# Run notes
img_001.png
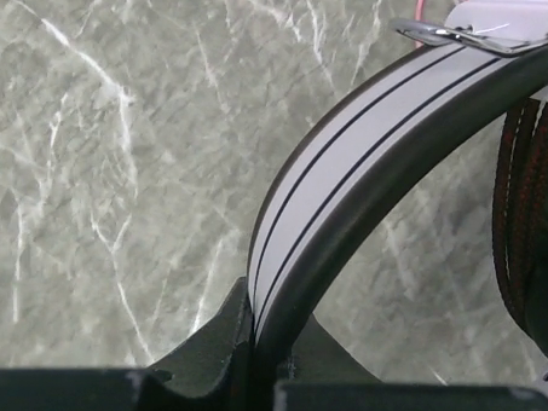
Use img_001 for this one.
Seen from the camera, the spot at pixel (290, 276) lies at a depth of 89 mm.
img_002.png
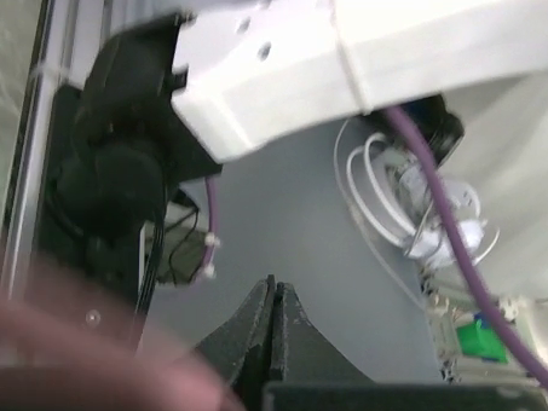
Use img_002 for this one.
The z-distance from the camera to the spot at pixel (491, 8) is 183 mm.
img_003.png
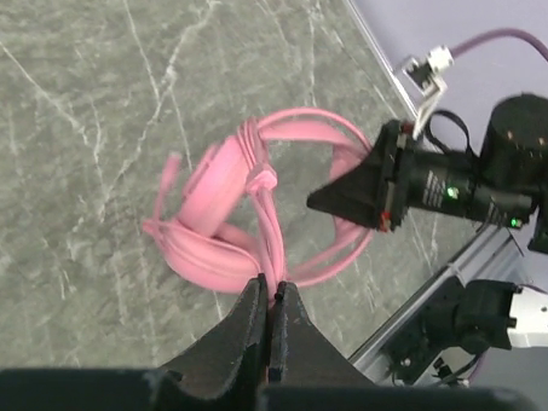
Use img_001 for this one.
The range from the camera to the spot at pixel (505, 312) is 295 mm.
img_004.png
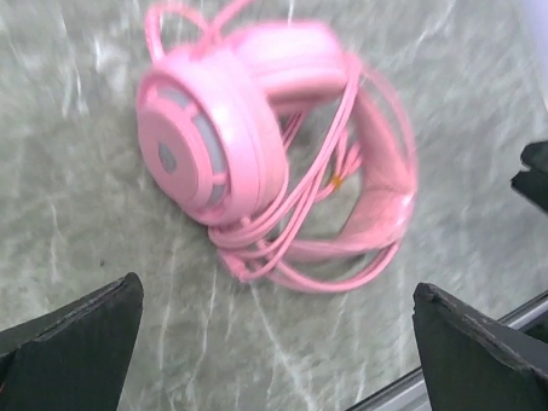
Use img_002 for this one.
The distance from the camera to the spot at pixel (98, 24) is 437 mm.
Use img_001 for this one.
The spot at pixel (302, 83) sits 344 mm from the camera.
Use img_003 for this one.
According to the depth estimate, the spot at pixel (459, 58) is 792 mm from the camera.
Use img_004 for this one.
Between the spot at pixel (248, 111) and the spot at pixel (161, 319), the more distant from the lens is the spot at pixel (161, 319).
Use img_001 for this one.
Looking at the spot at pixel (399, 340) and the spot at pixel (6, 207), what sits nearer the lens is the spot at pixel (399, 340).
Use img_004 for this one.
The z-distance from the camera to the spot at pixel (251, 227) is 278 mm.
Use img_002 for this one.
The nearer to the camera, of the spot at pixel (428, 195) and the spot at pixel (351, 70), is the spot at pixel (351, 70).
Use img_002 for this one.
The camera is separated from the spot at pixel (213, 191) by 431 mm.
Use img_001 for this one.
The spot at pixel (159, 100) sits 354 mm from the camera.
